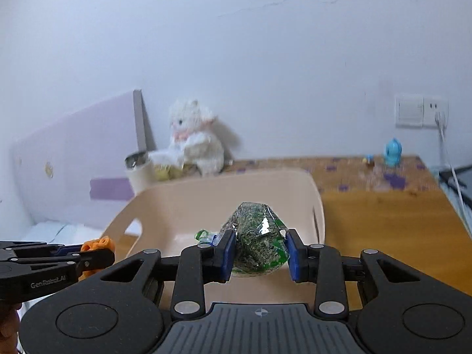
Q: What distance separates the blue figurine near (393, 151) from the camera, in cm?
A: Around 57 centimeters.
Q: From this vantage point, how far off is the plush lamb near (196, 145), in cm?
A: Around 63 centimeters.
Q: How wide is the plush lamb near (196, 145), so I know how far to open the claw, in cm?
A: Around 13 centimeters.
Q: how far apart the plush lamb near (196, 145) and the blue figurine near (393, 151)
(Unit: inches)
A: Around 20 inches.
